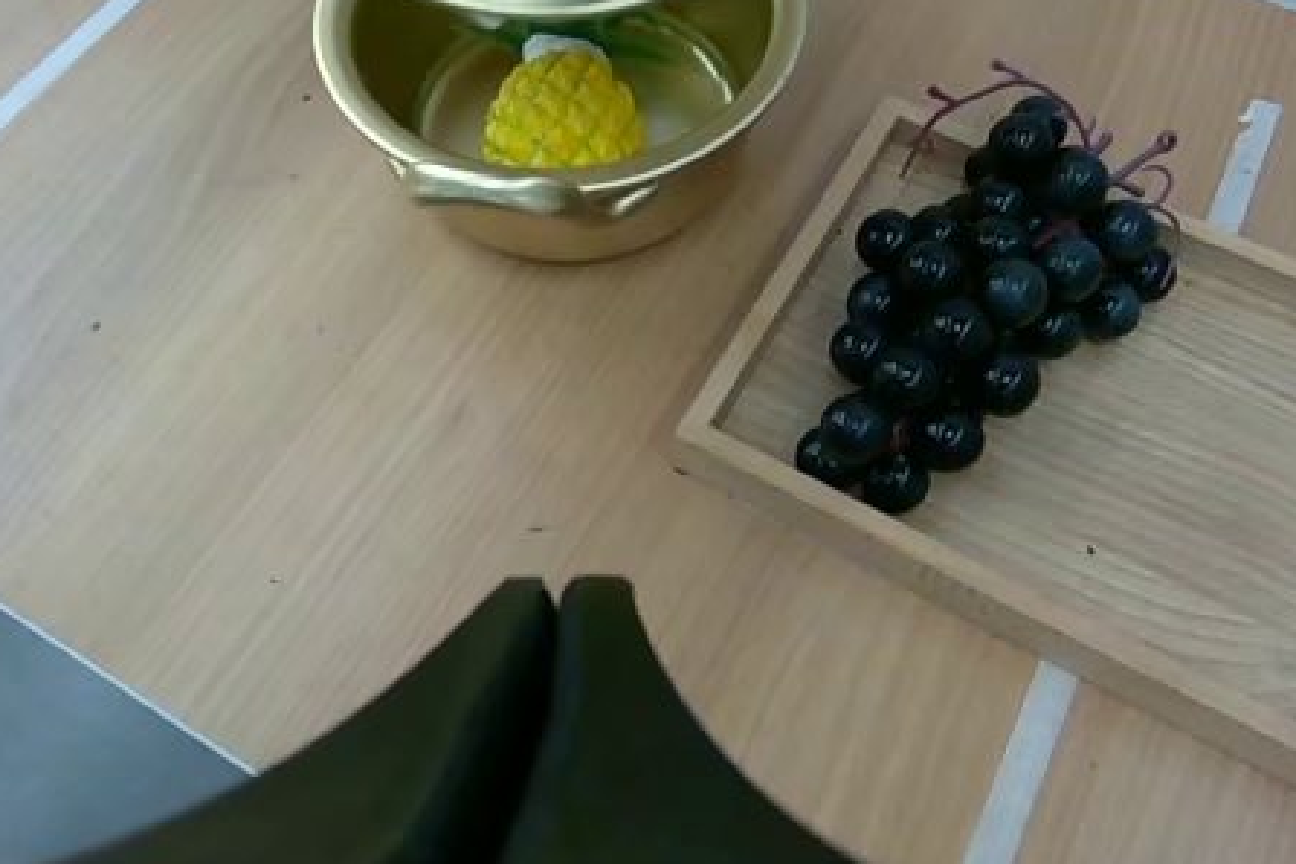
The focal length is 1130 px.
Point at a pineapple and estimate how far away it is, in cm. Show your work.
Pixel: (561, 111)
Edge pixels: (497, 101), (633, 101)
Size in the image = 633 - 497 = 136 px
Physical size ≈ 4.6 cm
Depth = focal length · physical size / size in the image = 1130 · 4.6 / 136 = 38.2 cm
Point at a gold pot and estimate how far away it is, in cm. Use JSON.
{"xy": [413, 73], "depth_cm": 42.7}
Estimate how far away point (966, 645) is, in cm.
33.9
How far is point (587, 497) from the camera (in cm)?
36.6
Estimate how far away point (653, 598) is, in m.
0.35
